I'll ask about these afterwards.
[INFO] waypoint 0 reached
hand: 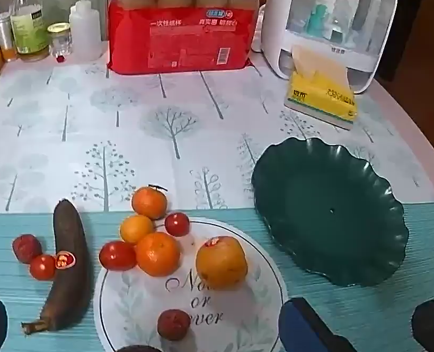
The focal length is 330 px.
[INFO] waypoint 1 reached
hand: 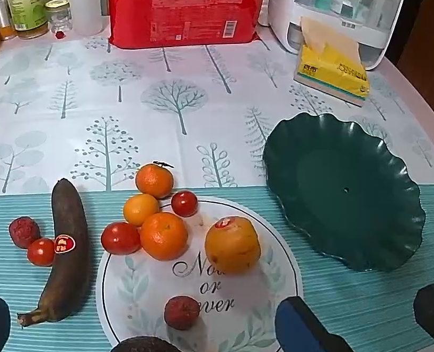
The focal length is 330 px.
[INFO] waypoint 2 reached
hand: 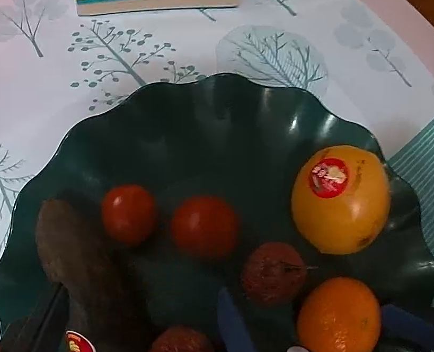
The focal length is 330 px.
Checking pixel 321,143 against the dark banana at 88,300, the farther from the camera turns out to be pixel 321,143.
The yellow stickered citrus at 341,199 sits 0.138m from the camera.
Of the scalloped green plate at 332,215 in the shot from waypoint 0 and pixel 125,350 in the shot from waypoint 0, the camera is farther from the scalloped green plate at 332,215 in the shot from waypoint 0.
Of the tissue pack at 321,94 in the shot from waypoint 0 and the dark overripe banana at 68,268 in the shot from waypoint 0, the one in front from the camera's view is the dark overripe banana.
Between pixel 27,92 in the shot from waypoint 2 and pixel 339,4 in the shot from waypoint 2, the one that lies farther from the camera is pixel 339,4 in the shot from waypoint 2.
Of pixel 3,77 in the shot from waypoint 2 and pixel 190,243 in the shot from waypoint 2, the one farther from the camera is pixel 3,77 in the shot from waypoint 2.
